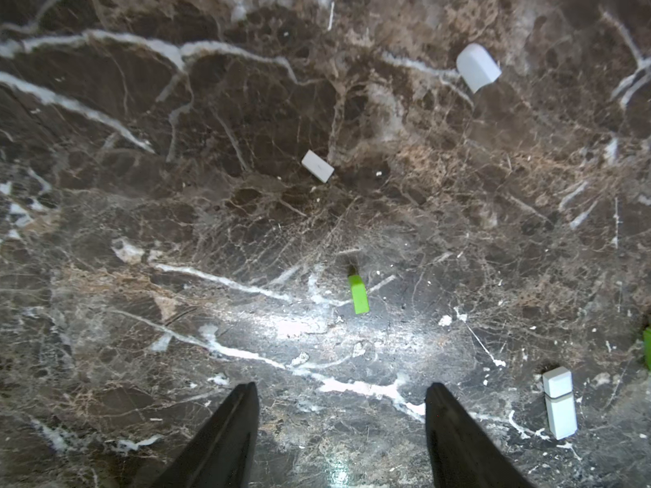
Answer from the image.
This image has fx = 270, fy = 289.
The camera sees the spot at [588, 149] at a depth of 17 cm.
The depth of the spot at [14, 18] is 14 cm.
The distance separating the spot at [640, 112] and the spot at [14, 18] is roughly 35 cm.
